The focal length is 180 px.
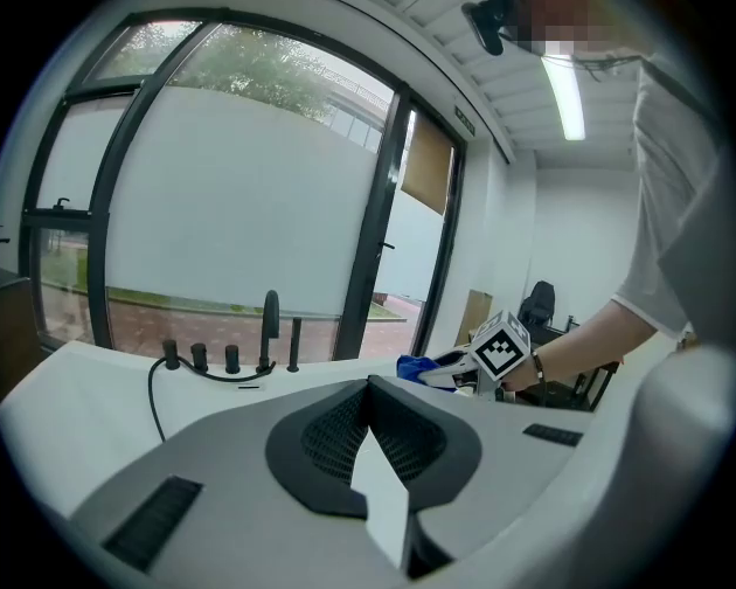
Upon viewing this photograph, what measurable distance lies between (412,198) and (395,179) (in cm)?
21.9

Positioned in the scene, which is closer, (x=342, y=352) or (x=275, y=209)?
(x=275, y=209)

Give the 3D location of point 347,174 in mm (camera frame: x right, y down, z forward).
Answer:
(-126, -747, 970)

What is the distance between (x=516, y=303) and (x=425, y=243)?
1178 millimetres

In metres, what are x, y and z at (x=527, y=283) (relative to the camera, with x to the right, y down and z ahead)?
(1.675, -0.116, 1.485)

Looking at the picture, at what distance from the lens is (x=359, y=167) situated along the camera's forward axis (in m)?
0.995

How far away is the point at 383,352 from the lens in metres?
1.524

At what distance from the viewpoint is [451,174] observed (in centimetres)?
142.2

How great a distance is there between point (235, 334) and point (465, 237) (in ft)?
6.261

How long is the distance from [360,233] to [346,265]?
0.771 ft

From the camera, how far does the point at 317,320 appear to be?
1.116 meters

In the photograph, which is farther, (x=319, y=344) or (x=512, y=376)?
(x=319, y=344)

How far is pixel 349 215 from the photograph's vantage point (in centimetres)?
104.8

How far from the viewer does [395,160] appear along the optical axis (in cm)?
106.7

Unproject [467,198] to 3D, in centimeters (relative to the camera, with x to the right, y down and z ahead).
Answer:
(96.1, -92.8, 144.3)

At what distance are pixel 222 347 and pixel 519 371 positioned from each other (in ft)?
4.115

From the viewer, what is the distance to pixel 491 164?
1.295m

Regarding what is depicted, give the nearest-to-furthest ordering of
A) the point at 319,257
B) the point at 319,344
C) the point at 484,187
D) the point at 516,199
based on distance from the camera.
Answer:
1. the point at 319,257
2. the point at 319,344
3. the point at 484,187
4. the point at 516,199

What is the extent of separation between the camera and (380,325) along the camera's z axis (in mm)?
1420

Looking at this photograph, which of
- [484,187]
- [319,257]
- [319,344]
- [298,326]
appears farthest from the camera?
[484,187]

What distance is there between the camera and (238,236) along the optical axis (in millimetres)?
749

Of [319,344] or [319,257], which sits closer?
[319,257]

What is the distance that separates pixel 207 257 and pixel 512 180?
2.884 meters
